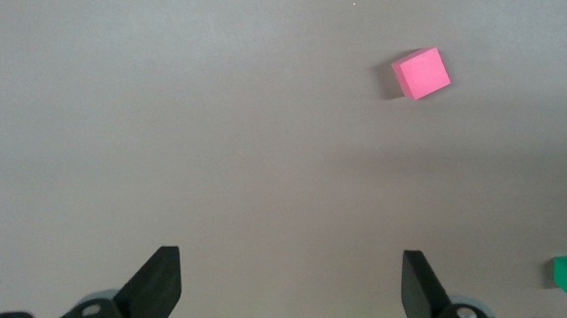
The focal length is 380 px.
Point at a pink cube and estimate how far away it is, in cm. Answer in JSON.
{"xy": [422, 72], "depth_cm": 56.0}
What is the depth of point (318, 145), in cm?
64.2
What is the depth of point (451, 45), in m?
0.610
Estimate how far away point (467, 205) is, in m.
0.663
